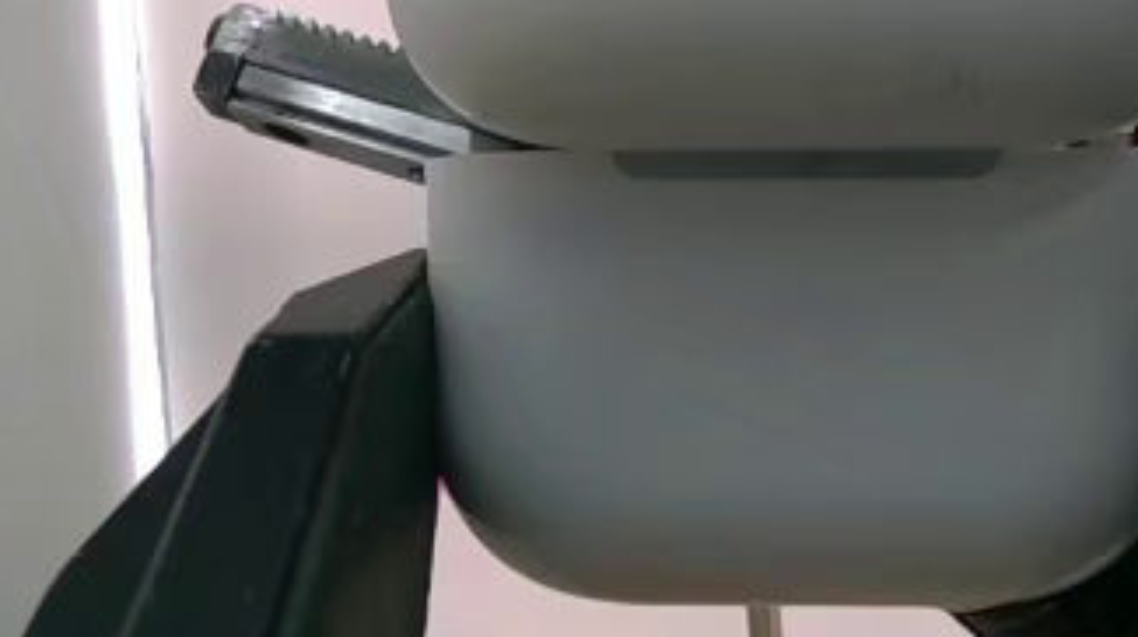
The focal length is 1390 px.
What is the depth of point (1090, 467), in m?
0.086
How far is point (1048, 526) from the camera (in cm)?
8.7
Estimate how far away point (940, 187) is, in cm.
8.6
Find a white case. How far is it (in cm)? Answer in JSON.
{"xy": [803, 400], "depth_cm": 8.7}
